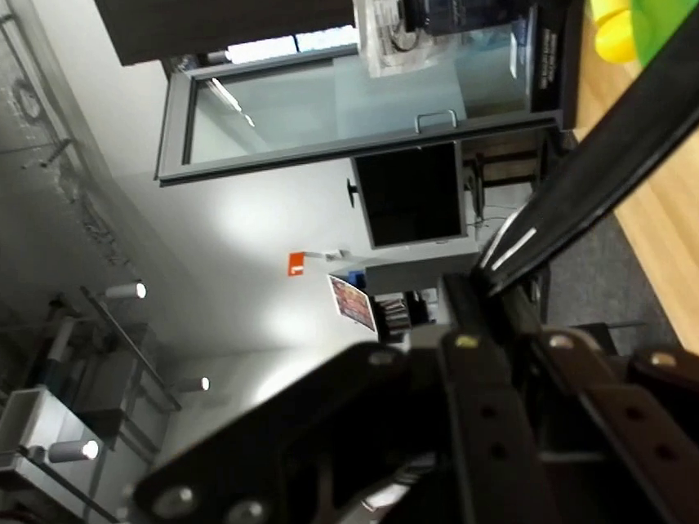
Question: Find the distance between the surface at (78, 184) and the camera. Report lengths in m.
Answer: It's about 4.24 m away.

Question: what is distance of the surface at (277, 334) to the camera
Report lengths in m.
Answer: The depth is 5.71 m.

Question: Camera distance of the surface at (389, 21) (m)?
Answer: About 0.89 m from the camera.

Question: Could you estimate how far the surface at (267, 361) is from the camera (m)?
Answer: Estimated at 5.90 m.

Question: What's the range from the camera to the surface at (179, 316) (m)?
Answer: I'd say 5.42 m.

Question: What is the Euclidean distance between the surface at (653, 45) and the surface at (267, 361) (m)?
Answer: Close to 5.67 m.

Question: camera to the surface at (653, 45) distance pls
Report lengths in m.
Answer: Roughly 0.44 m from the viewpoint.

